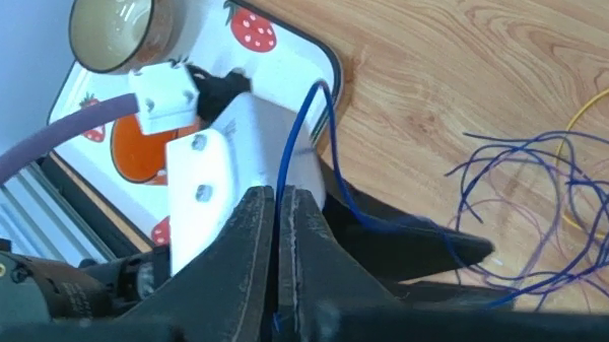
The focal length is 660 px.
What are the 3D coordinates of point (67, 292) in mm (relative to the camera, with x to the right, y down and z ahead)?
(-80, 41, 221)

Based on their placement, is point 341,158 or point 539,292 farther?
point 341,158

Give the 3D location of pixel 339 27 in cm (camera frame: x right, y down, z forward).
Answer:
(3.3, -13.5, 61.1)

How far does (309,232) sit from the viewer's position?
0.359 feet

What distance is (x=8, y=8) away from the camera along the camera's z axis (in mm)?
733

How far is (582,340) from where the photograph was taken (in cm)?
3.4

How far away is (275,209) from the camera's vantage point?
0.124 m

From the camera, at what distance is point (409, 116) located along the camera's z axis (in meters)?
0.564

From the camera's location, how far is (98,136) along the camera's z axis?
0.751 meters

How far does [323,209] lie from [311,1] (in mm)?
408

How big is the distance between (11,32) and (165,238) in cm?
31.9

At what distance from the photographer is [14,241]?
825 millimetres

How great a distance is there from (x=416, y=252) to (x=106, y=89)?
55.8cm

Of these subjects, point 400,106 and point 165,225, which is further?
point 165,225

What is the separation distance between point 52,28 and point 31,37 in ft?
0.088

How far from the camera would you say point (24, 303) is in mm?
203

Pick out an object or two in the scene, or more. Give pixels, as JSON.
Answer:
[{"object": "blue cable", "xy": [284, 155]}]

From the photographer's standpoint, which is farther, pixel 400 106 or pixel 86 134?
pixel 86 134
